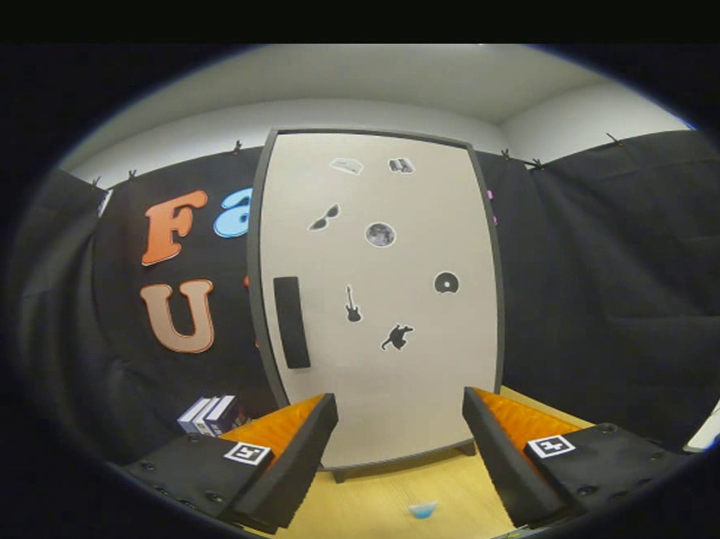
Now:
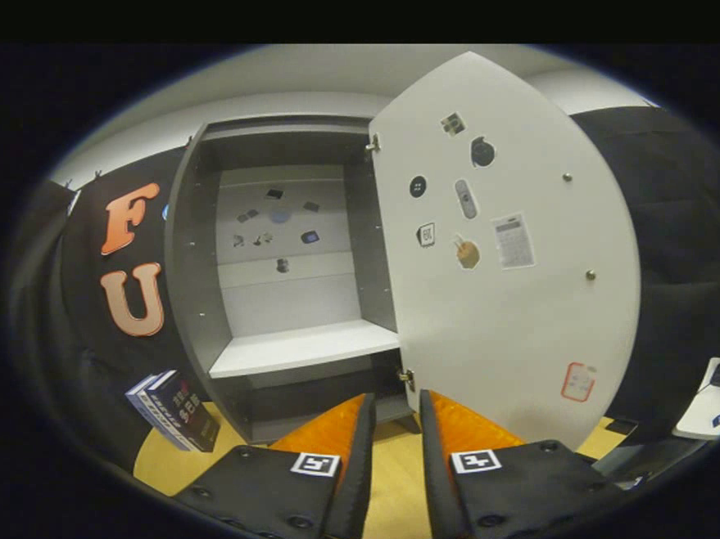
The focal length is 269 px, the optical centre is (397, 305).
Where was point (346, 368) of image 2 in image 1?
hidden
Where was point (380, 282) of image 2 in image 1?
hidden
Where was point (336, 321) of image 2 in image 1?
hidden
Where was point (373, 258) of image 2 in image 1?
hidden
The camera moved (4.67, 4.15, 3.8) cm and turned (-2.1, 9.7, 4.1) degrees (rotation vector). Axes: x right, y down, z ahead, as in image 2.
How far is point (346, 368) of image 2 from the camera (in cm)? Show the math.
Match in image 1: hidden, so can't triangulate
Depth ≈ 82.5 cm
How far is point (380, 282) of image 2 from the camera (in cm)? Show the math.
Match in image 1: hidden, so can't triangulate
Depth ≈ 61.5 cm
